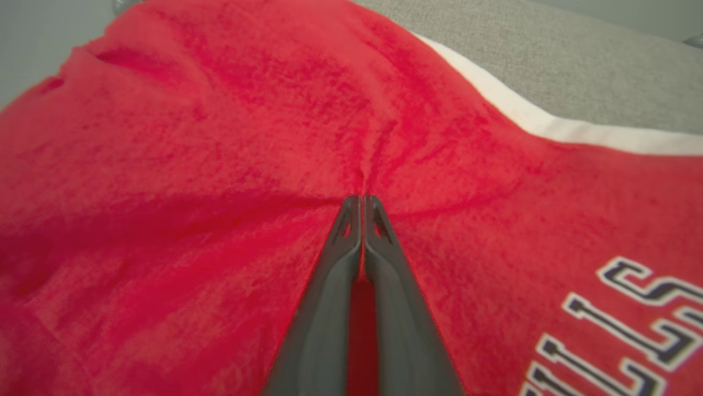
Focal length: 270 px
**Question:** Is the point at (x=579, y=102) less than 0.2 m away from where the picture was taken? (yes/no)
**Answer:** yes

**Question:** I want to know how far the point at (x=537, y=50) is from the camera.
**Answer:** about 0.130 m

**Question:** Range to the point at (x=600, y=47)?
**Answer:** about 0.131 m

